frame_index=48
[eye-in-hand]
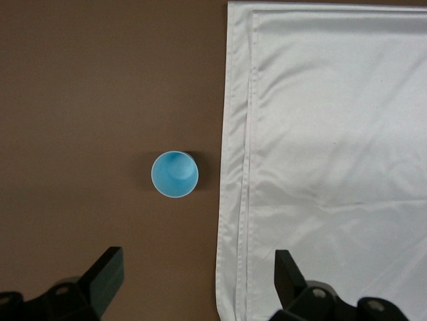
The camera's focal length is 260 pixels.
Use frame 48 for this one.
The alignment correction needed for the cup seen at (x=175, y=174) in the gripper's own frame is 7 centimeters left and 1 centimeter up.
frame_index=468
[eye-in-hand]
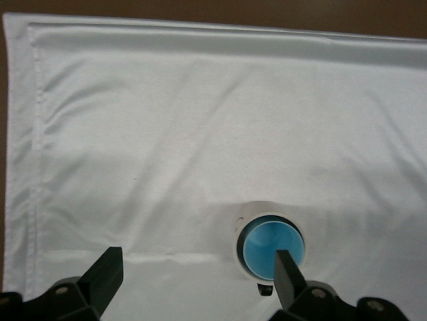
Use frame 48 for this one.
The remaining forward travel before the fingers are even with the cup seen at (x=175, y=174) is 34 centimeters.
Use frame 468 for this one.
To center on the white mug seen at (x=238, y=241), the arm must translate right.
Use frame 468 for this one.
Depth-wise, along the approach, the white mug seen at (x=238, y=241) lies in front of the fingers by 16 centimeters.
